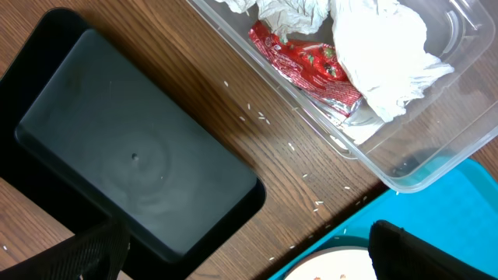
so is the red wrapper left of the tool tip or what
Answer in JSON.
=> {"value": false}
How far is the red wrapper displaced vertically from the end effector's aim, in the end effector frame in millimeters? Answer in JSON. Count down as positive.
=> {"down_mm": -37}
